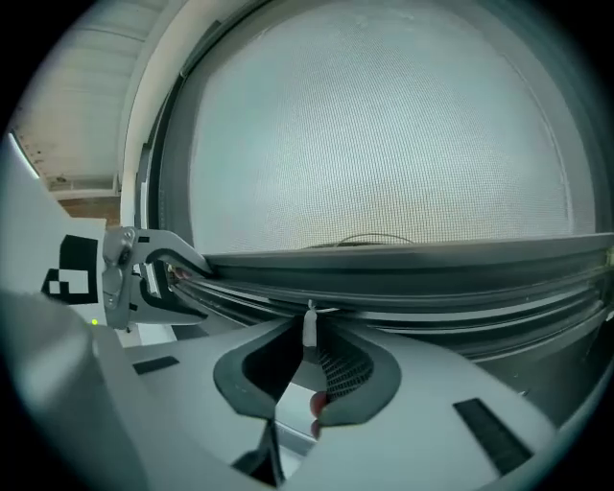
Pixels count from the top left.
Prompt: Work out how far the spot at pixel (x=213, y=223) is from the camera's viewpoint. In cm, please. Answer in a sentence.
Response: The z-distance from the camera to the spot at pixel (x=213, y=223) is 29.3cm.

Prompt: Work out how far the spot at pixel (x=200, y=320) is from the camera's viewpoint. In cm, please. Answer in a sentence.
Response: The z-distance from the camera to the spot at pixel (x=200, y=320) is 14.6cm.

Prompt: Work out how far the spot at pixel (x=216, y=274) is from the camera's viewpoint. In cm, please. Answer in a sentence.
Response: The z-distance from the camera to the spot at pixel (x=216, y=274) is 17.1cm.

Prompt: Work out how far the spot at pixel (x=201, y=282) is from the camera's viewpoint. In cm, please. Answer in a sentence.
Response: The z-distance from the camera to the spot at pixel (x=201, y=282) is 17.4cm.

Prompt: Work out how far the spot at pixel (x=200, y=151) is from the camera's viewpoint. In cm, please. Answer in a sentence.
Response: The z-distance from the camera to the spot at pixel (x=200, y=151) is 29.1cm.

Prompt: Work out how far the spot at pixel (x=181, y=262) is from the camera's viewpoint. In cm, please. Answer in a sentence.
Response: The z-distance from the camera to the spot at pixel (x=181, y=262) is 14.5cm.

